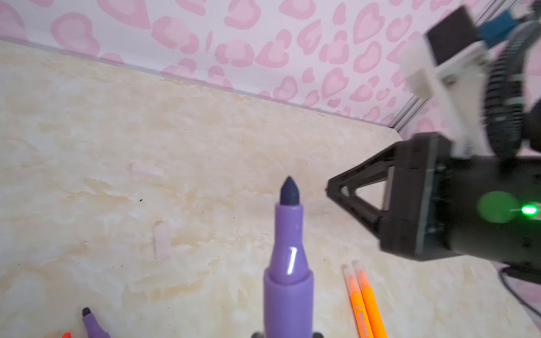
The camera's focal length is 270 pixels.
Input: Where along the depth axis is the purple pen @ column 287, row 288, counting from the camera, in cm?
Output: 6.7cm
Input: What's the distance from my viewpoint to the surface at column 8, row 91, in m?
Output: 0.344m
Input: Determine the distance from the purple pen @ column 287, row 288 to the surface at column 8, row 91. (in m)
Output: 0.432m
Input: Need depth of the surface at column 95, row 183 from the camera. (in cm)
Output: 31.0cm
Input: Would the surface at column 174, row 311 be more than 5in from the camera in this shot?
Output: yes
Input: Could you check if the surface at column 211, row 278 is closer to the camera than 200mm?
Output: no
